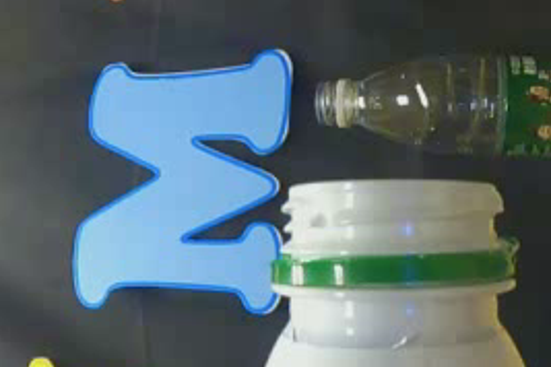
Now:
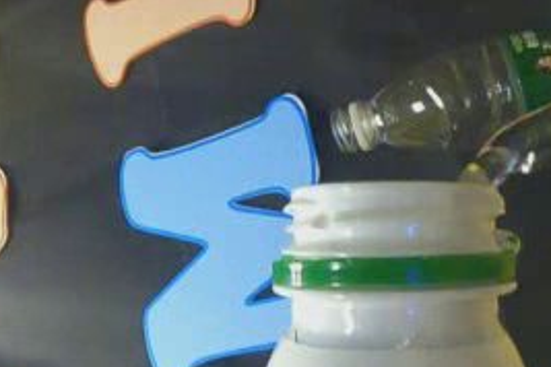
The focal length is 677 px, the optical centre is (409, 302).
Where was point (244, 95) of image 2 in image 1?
[237, 40]
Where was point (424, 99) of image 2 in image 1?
[410, 95]
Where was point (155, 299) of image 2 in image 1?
[94, 214]
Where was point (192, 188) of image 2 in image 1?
[161, 116]
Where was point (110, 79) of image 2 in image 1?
out of view
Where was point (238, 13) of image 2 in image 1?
out of view
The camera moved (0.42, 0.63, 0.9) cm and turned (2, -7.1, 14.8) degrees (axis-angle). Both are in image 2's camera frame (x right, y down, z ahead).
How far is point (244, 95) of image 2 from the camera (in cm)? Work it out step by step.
Match in image 1: (237, 40)
Lens distortion: too large to triangulate
Depth: about 80.7 cm
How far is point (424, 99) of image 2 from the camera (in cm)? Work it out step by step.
Match in image 1: (410, 95)
Lens distortion: too large to triangulate
Depth: about 34.0 cm
